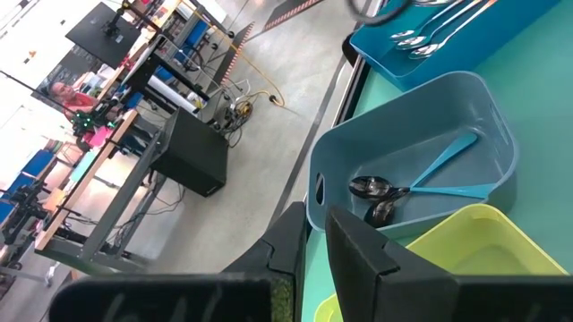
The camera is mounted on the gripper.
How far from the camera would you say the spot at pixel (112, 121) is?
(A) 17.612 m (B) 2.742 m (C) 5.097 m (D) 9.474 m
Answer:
B
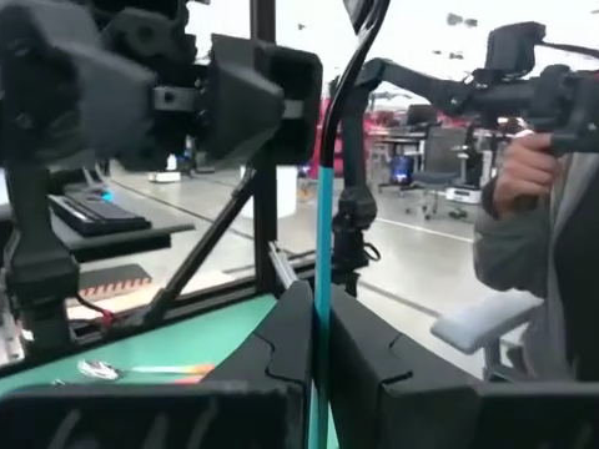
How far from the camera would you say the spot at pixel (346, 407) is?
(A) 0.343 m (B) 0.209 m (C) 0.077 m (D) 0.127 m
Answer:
C
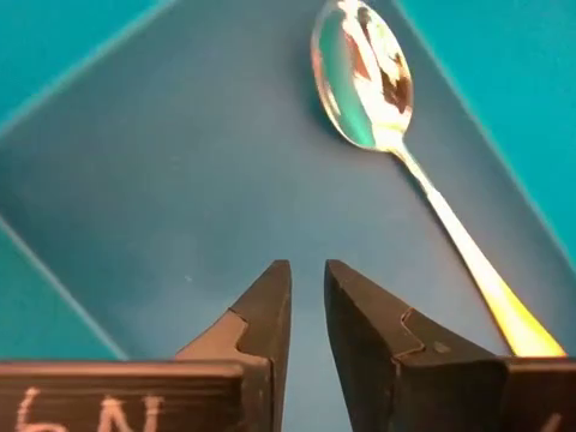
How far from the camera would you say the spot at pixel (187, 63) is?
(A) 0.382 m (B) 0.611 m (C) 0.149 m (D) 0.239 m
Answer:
C
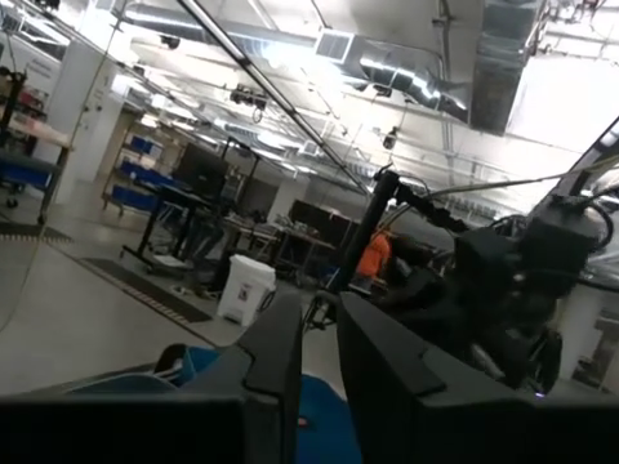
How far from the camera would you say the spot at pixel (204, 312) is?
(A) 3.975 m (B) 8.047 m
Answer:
A
